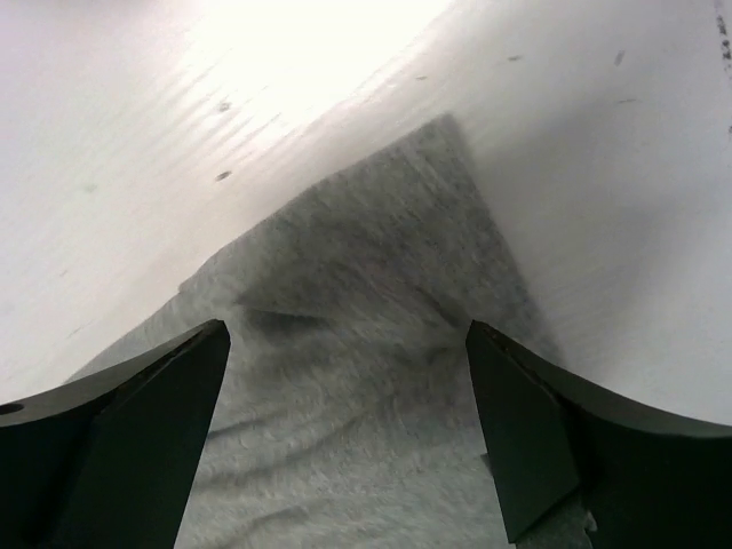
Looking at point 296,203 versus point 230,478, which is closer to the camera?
point 296,203

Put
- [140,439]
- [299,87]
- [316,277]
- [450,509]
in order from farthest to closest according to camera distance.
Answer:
[450,509], [316,277], [299,87], [140,439]

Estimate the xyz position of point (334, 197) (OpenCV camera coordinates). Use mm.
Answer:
(-10, -27, 146)

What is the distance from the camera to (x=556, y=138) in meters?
0.128

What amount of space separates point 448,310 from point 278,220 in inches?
2.61

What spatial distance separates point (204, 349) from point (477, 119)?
0.334ft

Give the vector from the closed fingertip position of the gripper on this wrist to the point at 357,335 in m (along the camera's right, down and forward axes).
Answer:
(0.003, 0.003, 0.014)

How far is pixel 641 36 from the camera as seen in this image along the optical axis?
11.3cm

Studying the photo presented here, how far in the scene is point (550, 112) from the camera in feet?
0.409

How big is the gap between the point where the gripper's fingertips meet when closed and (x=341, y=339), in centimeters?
1.8

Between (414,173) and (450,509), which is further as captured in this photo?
(450,509)

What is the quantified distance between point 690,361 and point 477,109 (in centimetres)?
11.6

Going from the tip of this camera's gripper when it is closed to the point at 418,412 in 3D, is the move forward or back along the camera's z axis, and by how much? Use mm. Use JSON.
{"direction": "forward", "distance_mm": 27}

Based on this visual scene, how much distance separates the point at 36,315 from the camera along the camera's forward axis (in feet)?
0.640

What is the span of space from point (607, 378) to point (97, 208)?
0.649 feet

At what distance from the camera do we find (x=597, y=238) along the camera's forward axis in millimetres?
140

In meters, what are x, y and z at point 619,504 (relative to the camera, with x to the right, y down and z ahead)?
(0.036, 0.032, 0.063)

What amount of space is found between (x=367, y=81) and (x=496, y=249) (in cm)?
6.5

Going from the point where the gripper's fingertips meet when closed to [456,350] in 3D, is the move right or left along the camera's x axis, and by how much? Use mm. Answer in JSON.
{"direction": "right", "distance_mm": 39}

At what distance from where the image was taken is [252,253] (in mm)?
156

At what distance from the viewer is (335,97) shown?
0.132m

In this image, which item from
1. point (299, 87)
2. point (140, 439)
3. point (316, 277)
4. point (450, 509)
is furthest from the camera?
point (450, 509)

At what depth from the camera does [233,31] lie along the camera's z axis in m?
0.127

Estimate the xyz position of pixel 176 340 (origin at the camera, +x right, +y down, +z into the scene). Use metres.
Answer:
(-0.051, 0.016, 0.121)

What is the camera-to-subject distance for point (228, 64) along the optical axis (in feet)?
0.433

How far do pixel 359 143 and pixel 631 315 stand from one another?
0.351 ft
